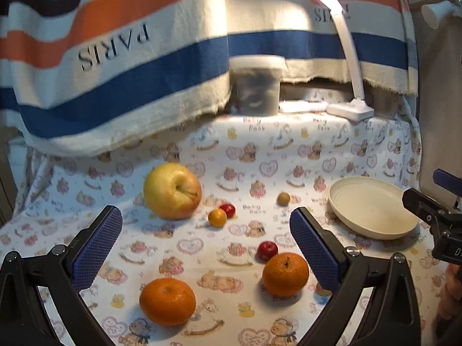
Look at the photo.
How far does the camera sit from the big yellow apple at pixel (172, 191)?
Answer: 27.6 cm
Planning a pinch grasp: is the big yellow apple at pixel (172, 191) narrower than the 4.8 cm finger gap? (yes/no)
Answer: no
